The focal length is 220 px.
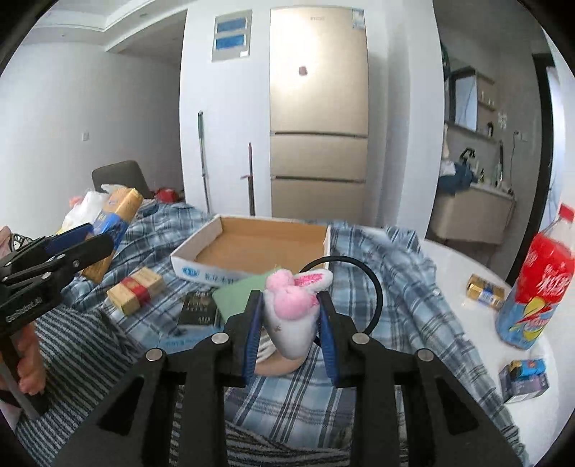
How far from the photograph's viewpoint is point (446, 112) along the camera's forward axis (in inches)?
46.55

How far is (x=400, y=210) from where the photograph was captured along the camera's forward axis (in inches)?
48.24

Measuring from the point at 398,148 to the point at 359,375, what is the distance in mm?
1486

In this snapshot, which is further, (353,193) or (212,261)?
(353,193)

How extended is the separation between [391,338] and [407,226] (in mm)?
1234

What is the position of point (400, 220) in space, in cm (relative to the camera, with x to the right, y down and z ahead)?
(71.1, -12.5, 125.3)

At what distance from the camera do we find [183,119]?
1549 mm

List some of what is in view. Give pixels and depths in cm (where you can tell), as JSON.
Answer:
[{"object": "red soda bottle", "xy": [539, 284]}, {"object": "white table", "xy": [467, 273], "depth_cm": 34.6}, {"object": "striped cloth", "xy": [90, 341]}, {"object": "open shallow cardboard box", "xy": [196, 250], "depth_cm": 38.6}, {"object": "green sheet", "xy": [237, 295], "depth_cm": 25.3}, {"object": "dark pack", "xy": [199, 309], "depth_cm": 24.7}]

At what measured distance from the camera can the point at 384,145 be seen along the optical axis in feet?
4.765

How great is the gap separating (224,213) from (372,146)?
135.1cm

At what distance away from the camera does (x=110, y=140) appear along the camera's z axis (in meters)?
1.884

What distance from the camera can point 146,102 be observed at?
7.425ft

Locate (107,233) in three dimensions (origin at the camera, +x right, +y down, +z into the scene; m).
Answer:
(-0.139, -0.005, 0.130)

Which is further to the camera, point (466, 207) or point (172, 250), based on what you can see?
point (466, 207)

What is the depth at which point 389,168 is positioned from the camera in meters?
1.393

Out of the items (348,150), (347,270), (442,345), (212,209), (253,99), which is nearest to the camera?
(442,345)

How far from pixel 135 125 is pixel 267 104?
2.180 metres

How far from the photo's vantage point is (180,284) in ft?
1.061
